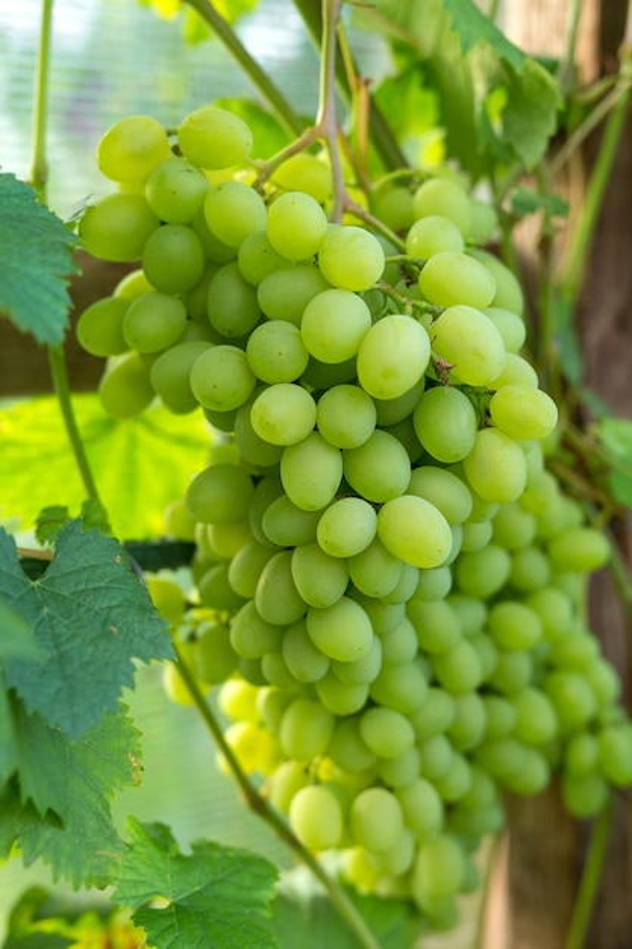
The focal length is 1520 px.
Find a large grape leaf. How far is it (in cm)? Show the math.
Pixel: (194, 892)
Edges: (120, 864), (276, 942)
Apparent span = sqrt((276 - 120)^2 + (942 - 864)^2) = 174 px
True span ≈ 5.3 cm
Distance from the camera = focal length * true span / apparent span = 1520 * 5.3 / 174 = 46.3 cm
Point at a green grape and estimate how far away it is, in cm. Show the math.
Pixel: (393, 357)
Edges: (373, 396), (411, 319)
Apparent span = sqrt((411 - 373)^2 + (396 - 319)^2) = 86 px
True span ≈ 2.3 cm
Distance from the camera = focal length * true span / apparent span = 1520 * 2.3 / 86 = 40.7 cm
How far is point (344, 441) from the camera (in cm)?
41.4
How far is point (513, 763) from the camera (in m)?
0.559
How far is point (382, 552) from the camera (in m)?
0.423
